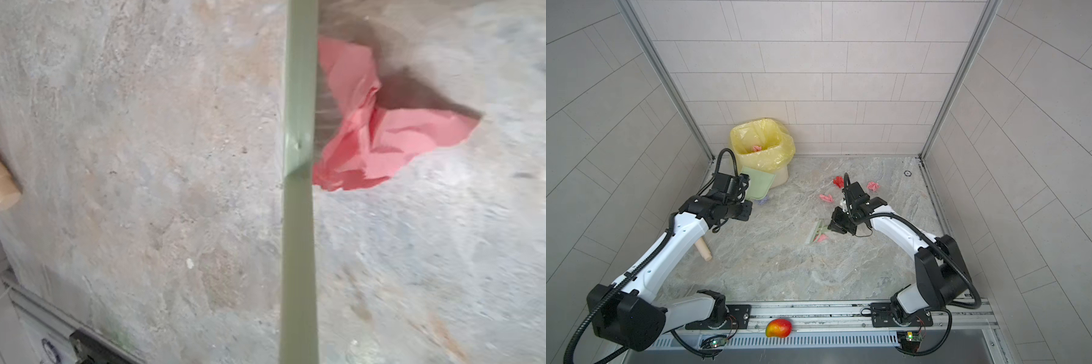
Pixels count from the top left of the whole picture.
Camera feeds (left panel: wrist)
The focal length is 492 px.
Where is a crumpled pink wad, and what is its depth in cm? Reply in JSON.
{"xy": [374, 120], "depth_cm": 18.7}
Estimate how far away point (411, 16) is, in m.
0.169
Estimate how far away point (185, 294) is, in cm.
35.5
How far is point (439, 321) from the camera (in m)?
0.212
